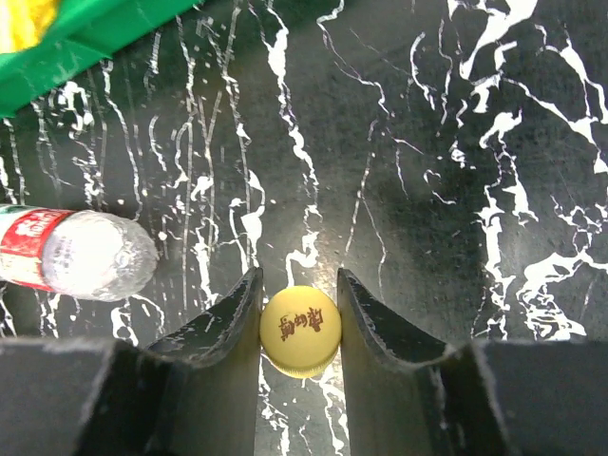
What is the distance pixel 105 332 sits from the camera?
1.048 feet

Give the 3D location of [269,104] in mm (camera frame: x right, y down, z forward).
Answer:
(-24, -82, 237)

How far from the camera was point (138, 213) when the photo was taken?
0.290 meters

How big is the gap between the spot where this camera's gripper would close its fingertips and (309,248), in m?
0.089

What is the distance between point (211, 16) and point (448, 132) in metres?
0.173

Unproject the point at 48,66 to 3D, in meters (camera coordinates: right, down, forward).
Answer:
(-0.190, -0.122, 0.270)

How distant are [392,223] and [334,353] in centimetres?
15.5

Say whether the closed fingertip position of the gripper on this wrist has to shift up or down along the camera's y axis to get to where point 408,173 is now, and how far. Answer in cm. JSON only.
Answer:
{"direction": "up", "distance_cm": 5.2}

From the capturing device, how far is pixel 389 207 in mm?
215

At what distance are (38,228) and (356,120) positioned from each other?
0.224m

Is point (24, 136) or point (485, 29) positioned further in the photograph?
point (24, 136)

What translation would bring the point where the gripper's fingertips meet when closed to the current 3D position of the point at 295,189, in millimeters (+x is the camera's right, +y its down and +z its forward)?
(-6, -46, 87)

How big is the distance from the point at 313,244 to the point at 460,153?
0.327 feet

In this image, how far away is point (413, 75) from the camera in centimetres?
20.2

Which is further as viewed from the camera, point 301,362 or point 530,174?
point 530,174

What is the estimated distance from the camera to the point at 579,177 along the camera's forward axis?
0.587ft

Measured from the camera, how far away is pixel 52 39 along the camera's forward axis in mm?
226

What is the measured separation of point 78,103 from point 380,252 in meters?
0.271

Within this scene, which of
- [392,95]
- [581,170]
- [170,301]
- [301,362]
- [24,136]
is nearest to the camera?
[301,362]

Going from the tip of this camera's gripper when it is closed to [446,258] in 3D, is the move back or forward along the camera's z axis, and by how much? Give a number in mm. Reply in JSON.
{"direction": "forward", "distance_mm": 58}

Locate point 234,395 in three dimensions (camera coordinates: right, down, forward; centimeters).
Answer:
(-1.0, 2.2, 4.9)

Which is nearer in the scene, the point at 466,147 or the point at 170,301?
the point at 466,147

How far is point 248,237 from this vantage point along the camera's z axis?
0.254 meters

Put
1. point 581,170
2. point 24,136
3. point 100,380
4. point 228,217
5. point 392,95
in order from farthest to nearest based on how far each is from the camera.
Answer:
1. point 24,136
2. point 228,217
3. point 392,95
4. point 581,170
5. point 100,380

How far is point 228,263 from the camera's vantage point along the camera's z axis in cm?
26.3

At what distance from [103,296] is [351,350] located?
0.738ft

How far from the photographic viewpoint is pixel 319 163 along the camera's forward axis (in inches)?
9.00
